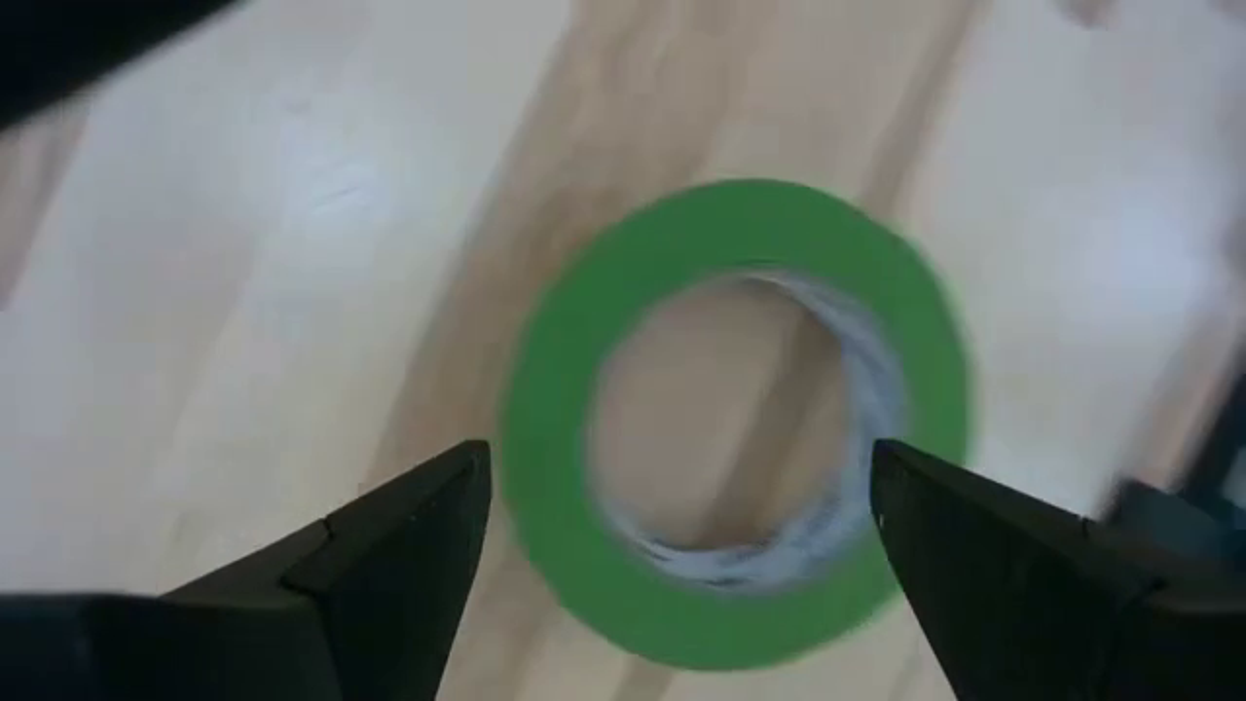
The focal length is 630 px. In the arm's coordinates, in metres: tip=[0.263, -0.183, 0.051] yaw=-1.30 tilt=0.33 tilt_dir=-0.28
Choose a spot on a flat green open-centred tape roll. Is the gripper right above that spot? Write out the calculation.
Flat green open-centred tape roll: pixel (738, 417)
Where the gripper would land: (626, 413)
Error right in the image ≈ 0.032 m
Error up in the image ≈ -0.002 m
Image right, in the arm's axes = (cos(yaw), sin(yaw)) = (cos(-1.30), sin(-1.30)) = (0.267, -0.964)
Image up, in the arm's axes = (-sin(yaw), cos(yaw)) = (0.964, 0.267)
Move = error right · image right + error up · image up = 0.032 · (0.267, -0.964) + (-0.002) · (0.964, 0.267) = (0.007, -0.031) m
Goal = tip + move = (0.263, -0.183) + (0.007, -0.031) = (0.270, -0.214) m
Distance to move = √(0.007² + (-0.031)²) = 0.032 m
Lined up (within 0.02 m)? 0.032 ≥ 0.02, so no
